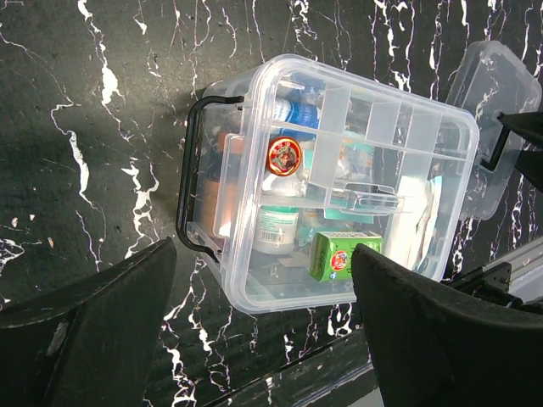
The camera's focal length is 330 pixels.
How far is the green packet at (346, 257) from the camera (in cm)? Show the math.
Physical size ≈ 3.5 cm
Edges: (346, 231), (346, 279)
Apparent size = 279 − 231 = 48 px
Depth = focal length × physical size / apparent size = 330 × 3.5 / 48 = 24.1 cm
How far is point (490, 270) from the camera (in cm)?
57.8
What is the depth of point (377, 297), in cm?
11.1
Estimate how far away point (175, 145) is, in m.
0.292
